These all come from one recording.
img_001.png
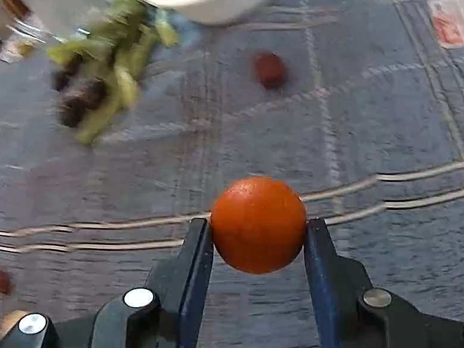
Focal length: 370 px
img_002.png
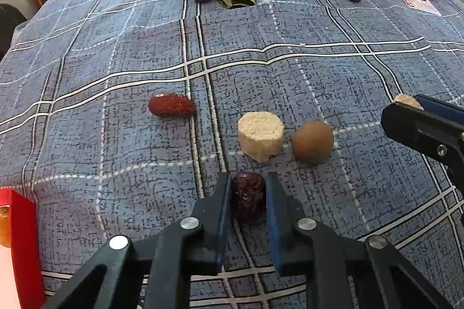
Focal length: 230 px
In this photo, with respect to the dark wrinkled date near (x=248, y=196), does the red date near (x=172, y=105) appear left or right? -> left
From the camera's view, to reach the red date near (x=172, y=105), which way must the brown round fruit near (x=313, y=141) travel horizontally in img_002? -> left
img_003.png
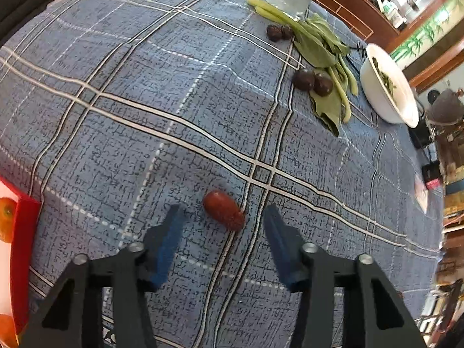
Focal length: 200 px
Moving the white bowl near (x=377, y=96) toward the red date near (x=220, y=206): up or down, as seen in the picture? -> down
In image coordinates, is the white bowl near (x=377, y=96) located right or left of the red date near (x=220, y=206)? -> right
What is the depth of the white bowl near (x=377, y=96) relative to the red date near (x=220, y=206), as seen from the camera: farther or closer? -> farther
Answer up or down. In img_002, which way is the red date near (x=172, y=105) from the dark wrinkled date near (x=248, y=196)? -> up
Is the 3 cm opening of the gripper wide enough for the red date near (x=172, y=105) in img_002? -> yes
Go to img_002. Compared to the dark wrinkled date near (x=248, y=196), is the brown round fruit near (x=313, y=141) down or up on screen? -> up
